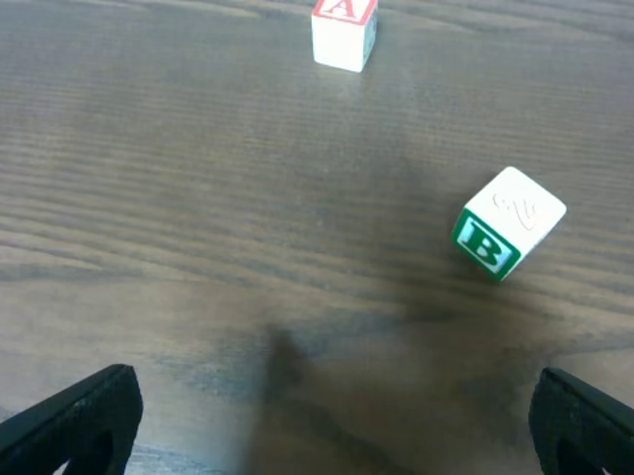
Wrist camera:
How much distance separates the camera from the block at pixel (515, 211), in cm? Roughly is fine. 17cm
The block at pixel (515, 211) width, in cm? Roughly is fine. 4cm
